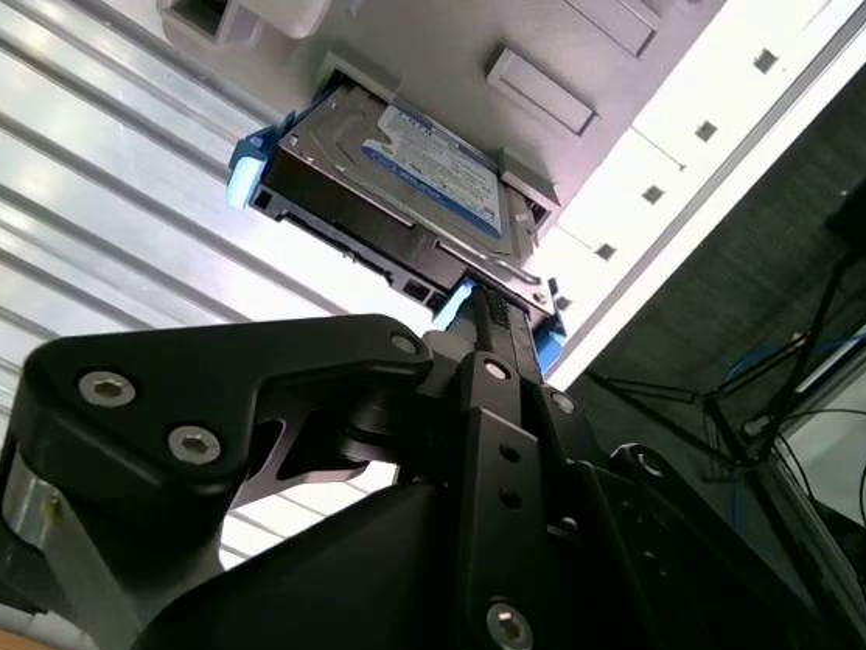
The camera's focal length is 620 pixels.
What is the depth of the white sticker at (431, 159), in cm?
24.7
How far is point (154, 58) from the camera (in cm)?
30.4
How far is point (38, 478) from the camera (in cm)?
7.4
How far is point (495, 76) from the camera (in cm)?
28.6
